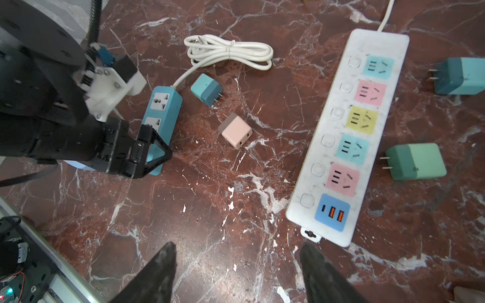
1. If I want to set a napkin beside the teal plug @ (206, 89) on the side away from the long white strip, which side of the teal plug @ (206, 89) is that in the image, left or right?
left
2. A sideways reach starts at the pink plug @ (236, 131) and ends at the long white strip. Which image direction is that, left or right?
right
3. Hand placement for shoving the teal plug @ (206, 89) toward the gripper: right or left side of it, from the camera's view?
left
